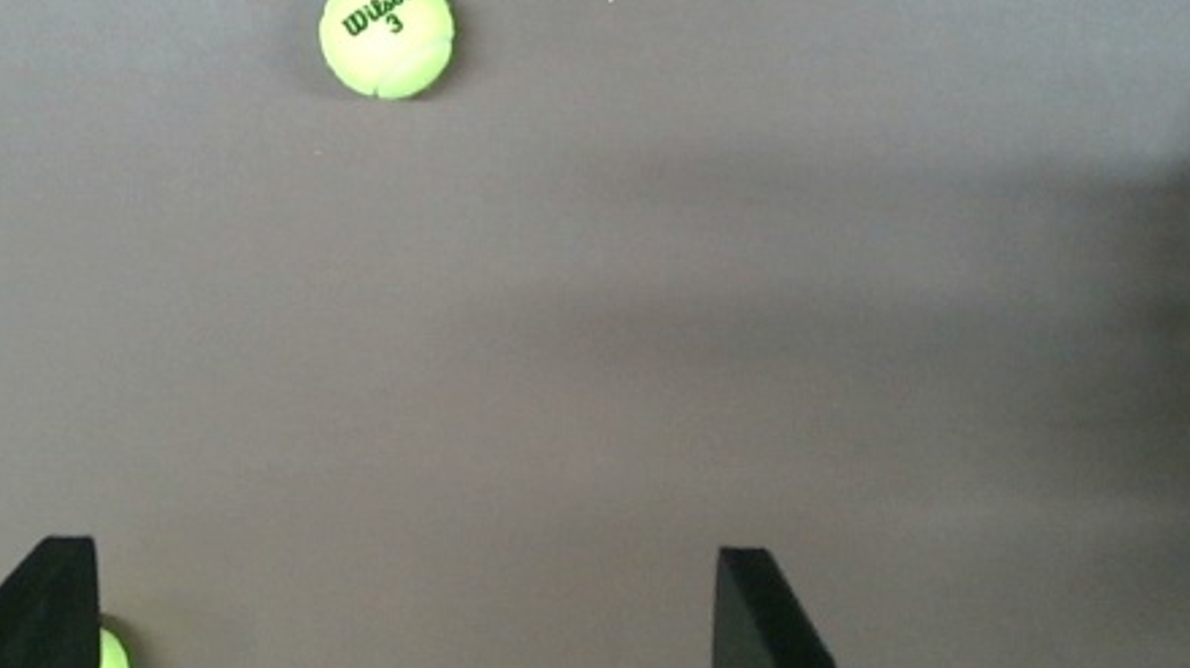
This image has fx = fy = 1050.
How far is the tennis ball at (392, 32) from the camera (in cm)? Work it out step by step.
Physical span ≈ 6.7 cm
Opposite edges: (320, 32), (453, 32)
Span in pixels = 453 - 320 = 133 px
Depth = focal length · physical span / span in pixels = 1050 · 6.7 / 133 = 52.9 cm
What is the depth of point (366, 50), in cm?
52.6
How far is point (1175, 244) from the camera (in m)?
0.602
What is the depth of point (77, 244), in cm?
60.2
